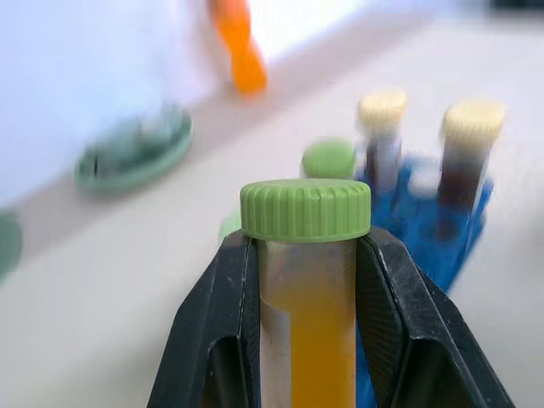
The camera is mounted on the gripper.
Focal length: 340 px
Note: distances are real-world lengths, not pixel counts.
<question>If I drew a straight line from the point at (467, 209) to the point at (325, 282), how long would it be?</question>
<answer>201 millimetres</answer>
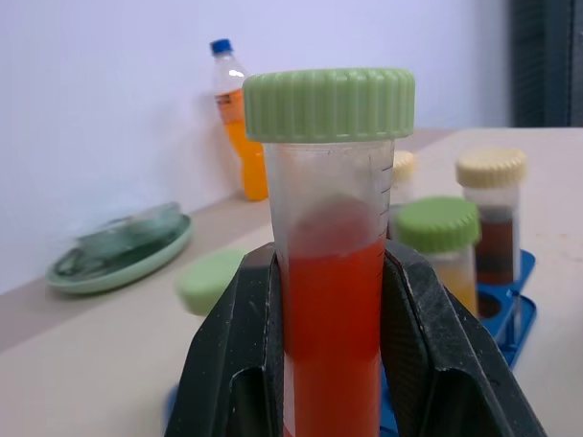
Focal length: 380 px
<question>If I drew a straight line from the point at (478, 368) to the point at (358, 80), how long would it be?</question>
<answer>49 millimetres</answer>
